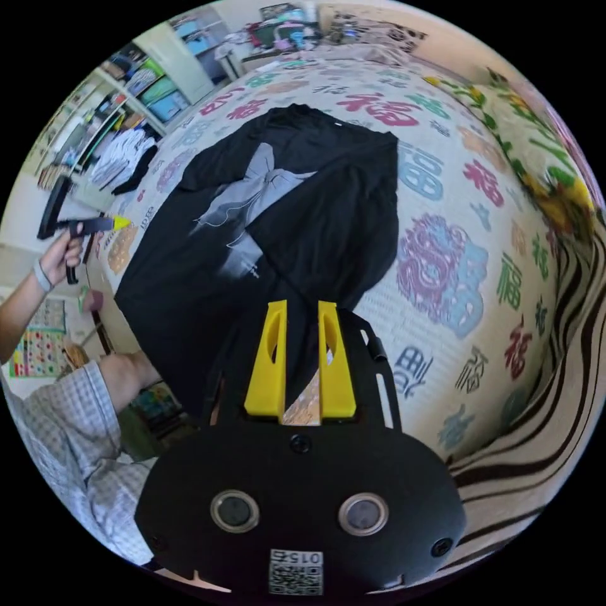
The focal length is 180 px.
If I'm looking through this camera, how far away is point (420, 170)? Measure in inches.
9.0 inches.
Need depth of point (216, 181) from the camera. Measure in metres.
0.292 metres.
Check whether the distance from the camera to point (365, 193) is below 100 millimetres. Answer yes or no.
No.
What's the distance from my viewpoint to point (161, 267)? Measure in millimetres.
303 millimetres.
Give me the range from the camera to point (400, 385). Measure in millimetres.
225 millimetres.
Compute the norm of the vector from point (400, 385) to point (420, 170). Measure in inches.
14.6 inches.
